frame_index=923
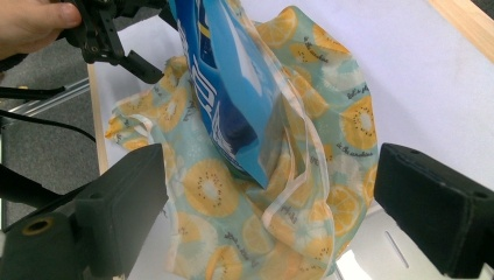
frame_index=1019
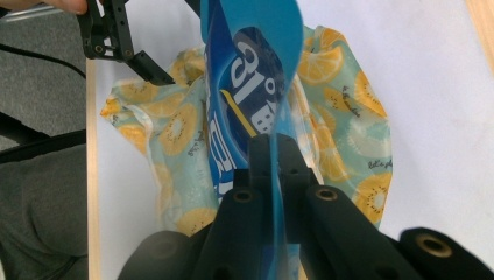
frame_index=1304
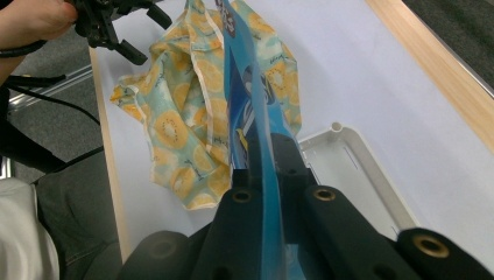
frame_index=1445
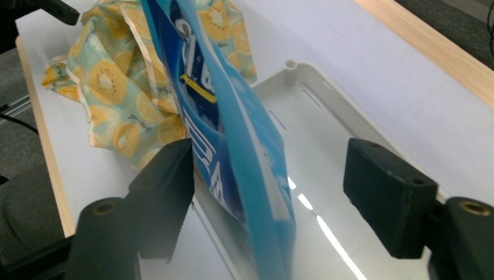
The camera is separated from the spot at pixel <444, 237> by 2.5 in.
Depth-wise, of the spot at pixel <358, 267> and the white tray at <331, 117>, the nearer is the spot at pixel <358, 267>.
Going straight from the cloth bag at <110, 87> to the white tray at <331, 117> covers 10.2 in.
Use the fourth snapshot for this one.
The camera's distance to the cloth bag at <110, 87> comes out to 10.3 in.
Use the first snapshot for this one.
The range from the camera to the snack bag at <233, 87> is 5.6 in.
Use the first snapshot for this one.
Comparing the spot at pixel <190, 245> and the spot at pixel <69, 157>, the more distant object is the spot at pixel <69, 157>.
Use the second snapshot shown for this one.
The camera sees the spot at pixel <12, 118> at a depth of 19.2 in.
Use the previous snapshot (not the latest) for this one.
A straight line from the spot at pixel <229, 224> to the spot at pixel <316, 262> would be 1.0 in long.
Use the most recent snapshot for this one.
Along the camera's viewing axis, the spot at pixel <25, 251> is 15.9 in out.
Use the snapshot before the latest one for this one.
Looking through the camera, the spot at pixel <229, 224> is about 2.5 in away.
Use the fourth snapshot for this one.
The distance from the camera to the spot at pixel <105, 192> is 12.4 in.
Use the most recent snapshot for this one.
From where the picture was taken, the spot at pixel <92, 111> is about 10.4 in away.
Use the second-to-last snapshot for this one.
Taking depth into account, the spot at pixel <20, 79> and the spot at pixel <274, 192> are 66.1 in apart.
